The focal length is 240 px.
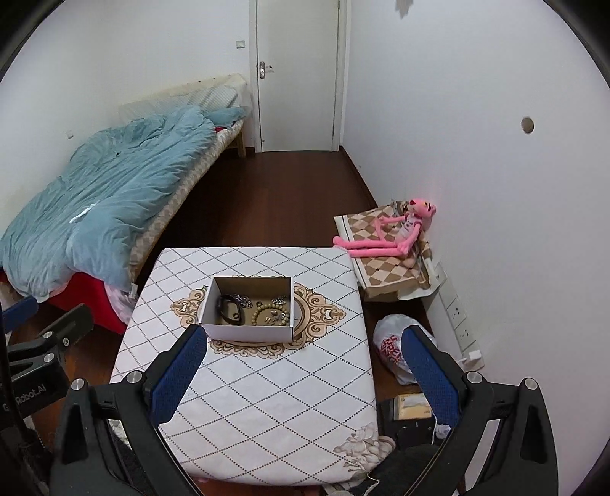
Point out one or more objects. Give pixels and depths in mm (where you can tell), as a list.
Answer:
- black watch band (230, 307)
- white plastic bag (392, 347): 695 mm
- white diamond-pattern cloth (267, 400): 366 mm
- small open cardboard box (248, 331): 412 mm
- tan bead bracelet (271, 313)

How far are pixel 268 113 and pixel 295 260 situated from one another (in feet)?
6.932

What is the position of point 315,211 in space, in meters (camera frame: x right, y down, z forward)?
(0.085, -0.320, 1.555)

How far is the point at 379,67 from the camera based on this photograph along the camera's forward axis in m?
1.060

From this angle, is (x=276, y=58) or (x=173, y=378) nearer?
(x=173, y=378)

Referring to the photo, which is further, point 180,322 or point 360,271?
point 360,271

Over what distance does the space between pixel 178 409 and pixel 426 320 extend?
0.945 m

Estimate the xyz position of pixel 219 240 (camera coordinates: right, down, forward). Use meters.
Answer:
(-0.498, -0.112, 1.330)

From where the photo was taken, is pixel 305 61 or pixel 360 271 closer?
pixel 360 271

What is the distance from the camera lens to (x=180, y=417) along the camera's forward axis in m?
0.321

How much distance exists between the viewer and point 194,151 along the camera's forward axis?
1034 mm

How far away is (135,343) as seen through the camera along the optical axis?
16.41 inches

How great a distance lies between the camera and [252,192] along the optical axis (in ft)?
5.670

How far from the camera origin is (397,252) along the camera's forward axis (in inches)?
36.64

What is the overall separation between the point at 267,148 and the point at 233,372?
2453 mm

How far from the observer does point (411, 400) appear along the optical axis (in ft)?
2.060

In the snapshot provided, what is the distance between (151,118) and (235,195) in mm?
1115

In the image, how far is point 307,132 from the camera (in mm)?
2253
